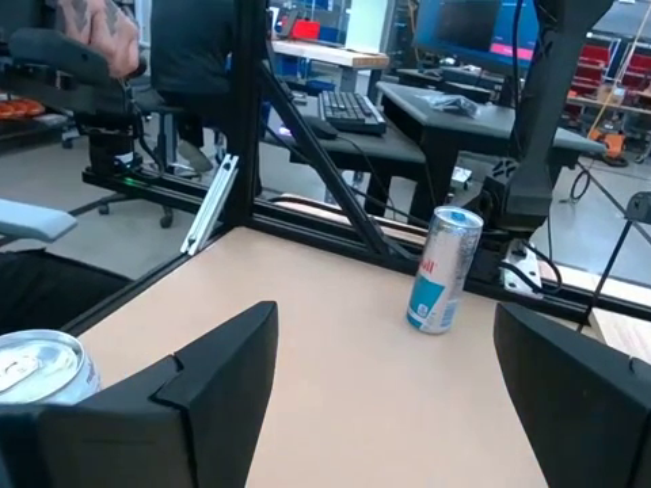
- Please report the distance between the lens and the point at 110,141. Report lengths in mm. Answer in a sentence.
- The range from the camera to the point at 110,141 is 736 mm.
- How far off is the point at 124,214 from whoever took this picture in mm? Answer in a sentence.
- In camera coordinates, the point at 124,214 has a depth of 2488 mm.
- For the point at 263,68 and the point at 408,105, whose distance to the camera is larger? Answer in a sentence.
- Measured from the camera, the farther of the point at 263,68 and the point at 408,105 is the point at 408,105.
- How far off is the point at 455,152 from whoever took this picture in mm? Answer in a sentence.
- The estimated depth of the point at 455,152 from the camera is 1021 mm.
- Estimate the distance from the camera to the point at 445,274. Report lengths in mm. Answer in a sentence.
- From where the picture was taken, the point at 445,274 is about 474 mm away.
- What depth would a depth sensor at the camera report for the point at 312,73 in mm? Answer in a sentence.
- Judging by eye, the point at 312,73 is 3045 mm from the camera.
